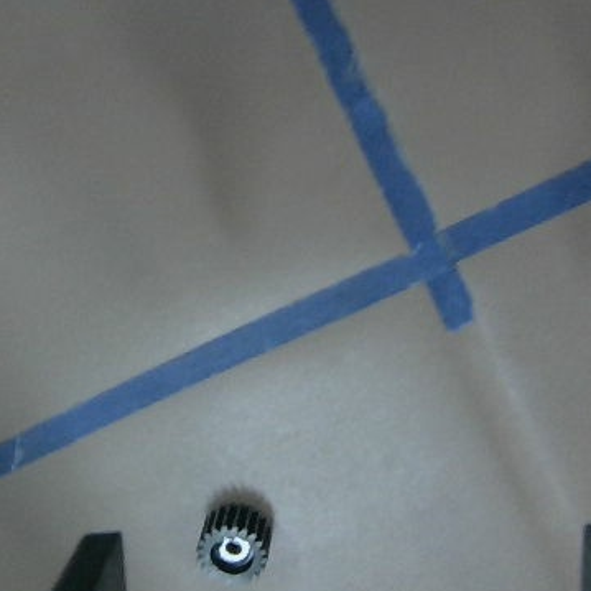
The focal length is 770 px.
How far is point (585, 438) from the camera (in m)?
0.221
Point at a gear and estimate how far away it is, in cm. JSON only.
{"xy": [234, 537], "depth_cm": 23.3}
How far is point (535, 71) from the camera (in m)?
0.191
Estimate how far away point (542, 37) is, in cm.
18.9
